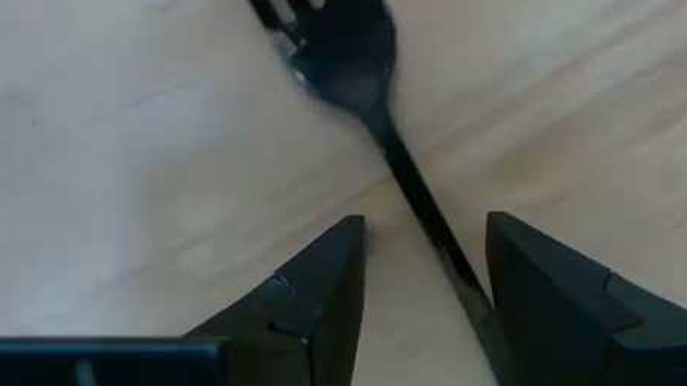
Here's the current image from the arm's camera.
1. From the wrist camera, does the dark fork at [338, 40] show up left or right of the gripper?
left
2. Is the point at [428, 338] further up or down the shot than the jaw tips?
down
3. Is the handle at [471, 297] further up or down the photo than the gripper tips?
down
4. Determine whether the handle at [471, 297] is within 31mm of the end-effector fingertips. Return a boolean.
true
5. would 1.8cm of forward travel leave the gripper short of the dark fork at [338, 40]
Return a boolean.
false
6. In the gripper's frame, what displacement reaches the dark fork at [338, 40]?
20mm to the left / 42mm up / 8mm forward
